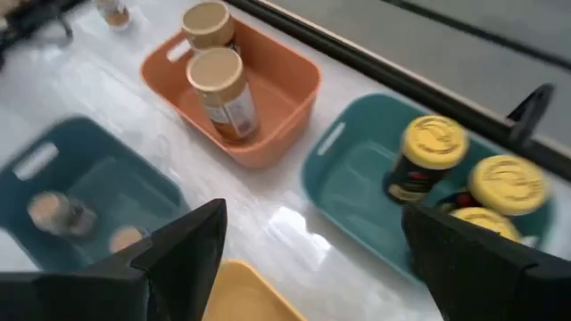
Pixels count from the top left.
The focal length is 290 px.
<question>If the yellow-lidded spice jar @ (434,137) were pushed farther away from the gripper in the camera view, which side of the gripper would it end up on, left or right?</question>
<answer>right</answer>
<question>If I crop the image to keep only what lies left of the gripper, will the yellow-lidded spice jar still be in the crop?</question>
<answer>no</answer>
